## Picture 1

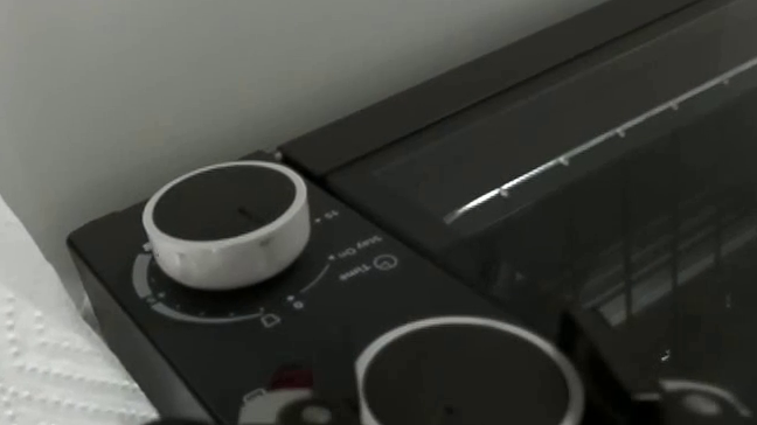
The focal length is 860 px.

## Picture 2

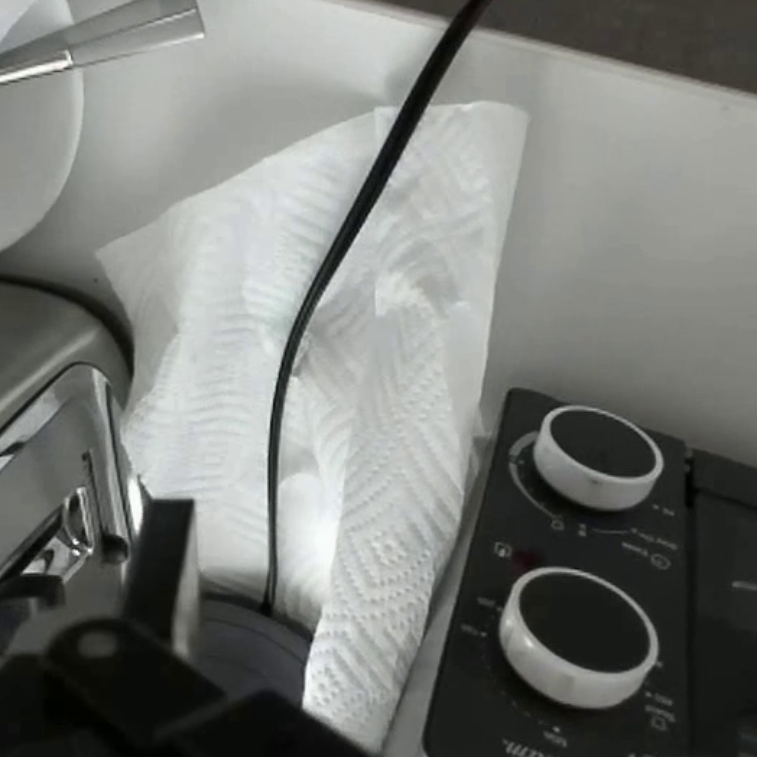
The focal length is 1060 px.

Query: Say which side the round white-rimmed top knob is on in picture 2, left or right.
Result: right
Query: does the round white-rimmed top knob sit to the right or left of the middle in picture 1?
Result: left
